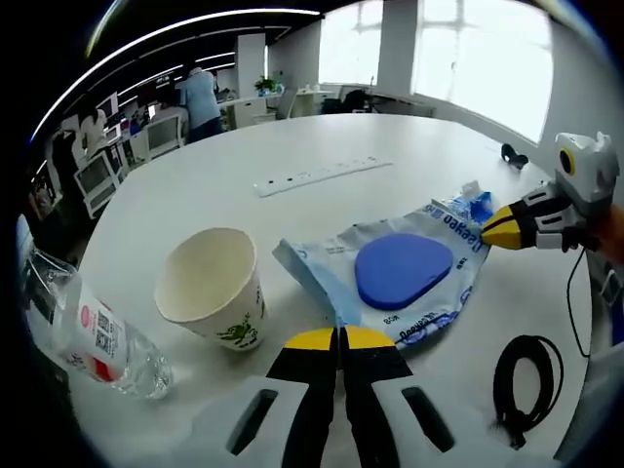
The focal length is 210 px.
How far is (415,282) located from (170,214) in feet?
1.227

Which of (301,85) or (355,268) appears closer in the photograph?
(355,268)

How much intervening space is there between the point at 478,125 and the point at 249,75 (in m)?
5.079

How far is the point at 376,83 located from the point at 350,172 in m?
3.068

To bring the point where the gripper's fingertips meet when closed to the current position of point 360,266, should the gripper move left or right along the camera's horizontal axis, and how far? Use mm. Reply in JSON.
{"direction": "right", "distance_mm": 26}

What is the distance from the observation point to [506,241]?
0.159m

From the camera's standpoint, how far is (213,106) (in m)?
1.648

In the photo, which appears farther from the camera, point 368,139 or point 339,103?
point 339,103

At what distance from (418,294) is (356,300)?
0.168 ft

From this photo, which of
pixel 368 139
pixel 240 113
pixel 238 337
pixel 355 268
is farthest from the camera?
pixel 240 113

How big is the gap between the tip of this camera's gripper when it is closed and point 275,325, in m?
0.064

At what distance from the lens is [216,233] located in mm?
128

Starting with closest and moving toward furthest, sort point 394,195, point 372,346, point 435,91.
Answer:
point 372,346 < point 394,195 < point 435,91

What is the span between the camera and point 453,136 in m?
0.819

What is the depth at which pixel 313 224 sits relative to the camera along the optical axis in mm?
260

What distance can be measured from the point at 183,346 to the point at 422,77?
120.36 inches

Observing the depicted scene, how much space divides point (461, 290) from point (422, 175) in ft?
1.022

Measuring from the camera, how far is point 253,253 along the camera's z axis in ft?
0.380

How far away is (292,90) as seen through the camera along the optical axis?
156.7cm

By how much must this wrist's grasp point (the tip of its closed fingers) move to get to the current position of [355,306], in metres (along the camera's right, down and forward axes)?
(0.019, -0.003, 0.016)

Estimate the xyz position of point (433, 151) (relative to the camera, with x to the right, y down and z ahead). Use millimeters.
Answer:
(310, -270, 533)

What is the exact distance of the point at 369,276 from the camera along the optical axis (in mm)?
161

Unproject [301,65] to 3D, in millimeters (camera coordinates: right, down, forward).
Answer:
(-697, -4058, 3495)

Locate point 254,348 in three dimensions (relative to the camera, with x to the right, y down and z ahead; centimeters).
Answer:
(-6.3, 8.9, 14.5)

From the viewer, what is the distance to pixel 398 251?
18.2 centimetres

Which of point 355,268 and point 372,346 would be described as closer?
point 372,346

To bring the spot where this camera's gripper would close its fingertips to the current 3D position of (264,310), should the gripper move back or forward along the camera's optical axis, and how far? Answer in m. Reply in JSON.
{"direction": "forward", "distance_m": 0.019}
